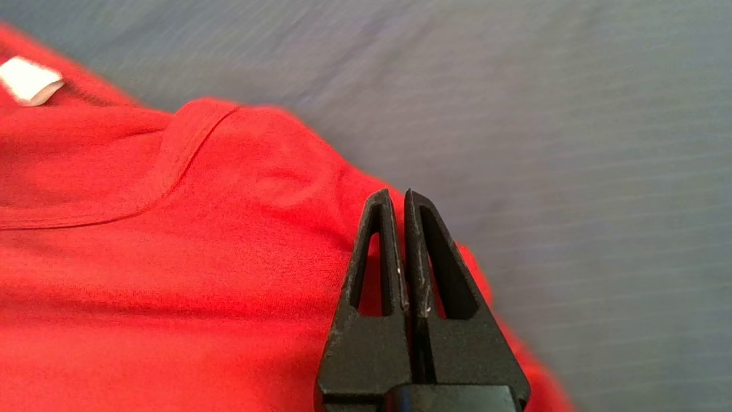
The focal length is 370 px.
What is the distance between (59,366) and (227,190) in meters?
0.08

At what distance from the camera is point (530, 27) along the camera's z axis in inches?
5.63

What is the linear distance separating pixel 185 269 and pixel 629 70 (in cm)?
17.6

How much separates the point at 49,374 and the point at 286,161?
0.361 feet

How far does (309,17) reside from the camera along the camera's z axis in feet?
0.50

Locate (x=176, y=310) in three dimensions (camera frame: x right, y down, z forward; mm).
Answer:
(-67, 36, 128)

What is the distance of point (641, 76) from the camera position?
134mm

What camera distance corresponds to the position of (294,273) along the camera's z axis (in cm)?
12.7

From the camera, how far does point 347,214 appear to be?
13.0 centimetres

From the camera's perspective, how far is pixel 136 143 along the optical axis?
14.5 centimetres

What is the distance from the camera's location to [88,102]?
150 millimetres

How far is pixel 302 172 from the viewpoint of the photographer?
134 millimetres

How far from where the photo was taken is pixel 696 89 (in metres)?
0.13

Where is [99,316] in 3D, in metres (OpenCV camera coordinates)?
(-0.097, 0.039, 0.131)

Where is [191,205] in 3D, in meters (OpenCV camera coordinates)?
(-0.066, -0.001, 0.138)

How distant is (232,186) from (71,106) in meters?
0.08

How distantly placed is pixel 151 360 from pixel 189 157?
73 millimetres

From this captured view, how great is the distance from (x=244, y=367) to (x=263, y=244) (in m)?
0.04
